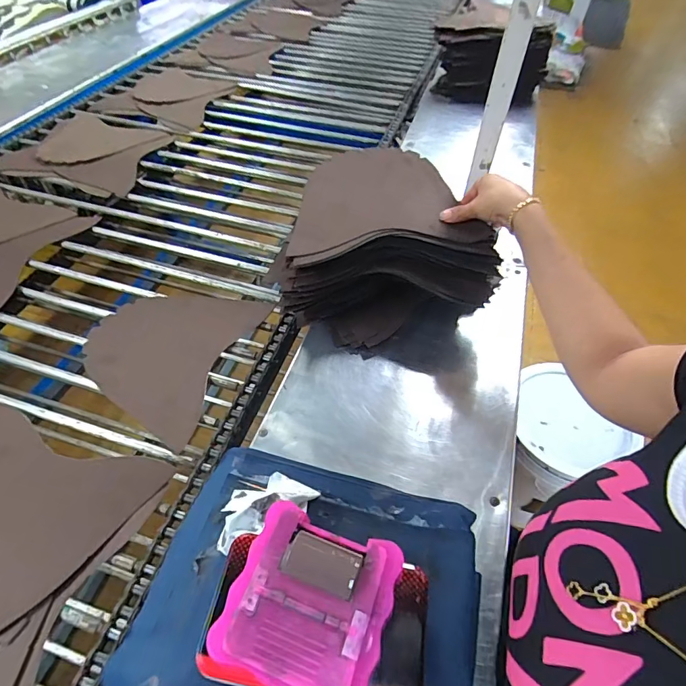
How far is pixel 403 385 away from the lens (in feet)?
1.874

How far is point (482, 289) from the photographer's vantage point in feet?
1.835

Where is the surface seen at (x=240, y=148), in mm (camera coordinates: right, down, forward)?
(-234, -446, 990)

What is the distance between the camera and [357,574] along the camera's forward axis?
306 mm

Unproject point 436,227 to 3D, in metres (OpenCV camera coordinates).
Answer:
(0.125, -0.154, 0.580)

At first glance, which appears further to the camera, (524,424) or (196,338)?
(524,424)

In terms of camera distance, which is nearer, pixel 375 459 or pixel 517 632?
pixel 517 632

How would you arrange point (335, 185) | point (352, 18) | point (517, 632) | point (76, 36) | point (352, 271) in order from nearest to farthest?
point (517, 632) < point (352, 271) < point (335, 185) < point (76, 36) < point (352, 18)

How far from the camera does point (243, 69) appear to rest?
131.3 cm

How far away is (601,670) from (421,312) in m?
0.473

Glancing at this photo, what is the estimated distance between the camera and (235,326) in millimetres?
642

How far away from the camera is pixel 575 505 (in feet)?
0.916

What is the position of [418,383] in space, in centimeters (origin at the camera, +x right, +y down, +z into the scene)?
(10.1, 5.5, 57.8)

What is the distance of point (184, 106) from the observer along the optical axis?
3.743 ft

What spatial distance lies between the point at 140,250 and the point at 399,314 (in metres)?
0.481

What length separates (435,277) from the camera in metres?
0.565

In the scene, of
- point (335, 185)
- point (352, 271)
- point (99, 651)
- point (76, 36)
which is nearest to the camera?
point (99, 651)

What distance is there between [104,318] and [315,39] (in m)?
1.350

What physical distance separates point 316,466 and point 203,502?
0.128 metres

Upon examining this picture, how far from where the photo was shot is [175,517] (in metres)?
0.474

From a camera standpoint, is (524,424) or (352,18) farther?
(352,18)

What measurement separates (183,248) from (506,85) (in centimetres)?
55.6

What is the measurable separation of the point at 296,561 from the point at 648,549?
8.46 inches
